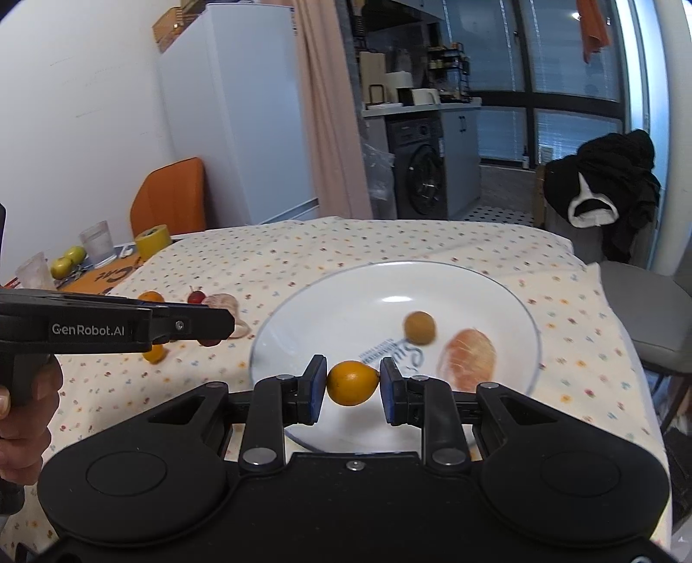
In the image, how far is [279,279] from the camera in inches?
15.29

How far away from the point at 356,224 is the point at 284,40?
97.2 centimetres

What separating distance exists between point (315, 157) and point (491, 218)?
167.1 cm

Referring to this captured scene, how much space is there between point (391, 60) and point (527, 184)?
147.0 cm

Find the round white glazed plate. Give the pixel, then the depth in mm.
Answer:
(510, 303), 230 mm

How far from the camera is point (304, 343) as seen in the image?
0.263m

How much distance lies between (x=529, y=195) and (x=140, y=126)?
2.637 m

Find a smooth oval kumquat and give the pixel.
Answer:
[351, 382]

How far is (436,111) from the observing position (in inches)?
70.53

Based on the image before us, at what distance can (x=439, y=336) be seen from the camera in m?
0.255

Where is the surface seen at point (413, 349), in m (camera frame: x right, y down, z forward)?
(0.046, 0.050, 0.251)

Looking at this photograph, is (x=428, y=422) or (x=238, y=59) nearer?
(x=428, y=422)

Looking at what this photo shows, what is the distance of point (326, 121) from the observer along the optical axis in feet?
3.797

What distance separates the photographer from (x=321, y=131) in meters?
1.170

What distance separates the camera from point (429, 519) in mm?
41

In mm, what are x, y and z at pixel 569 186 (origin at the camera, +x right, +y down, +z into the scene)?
(697, -327, 848)

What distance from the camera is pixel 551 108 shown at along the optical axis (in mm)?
1872

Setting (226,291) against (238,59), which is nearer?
(226,291)
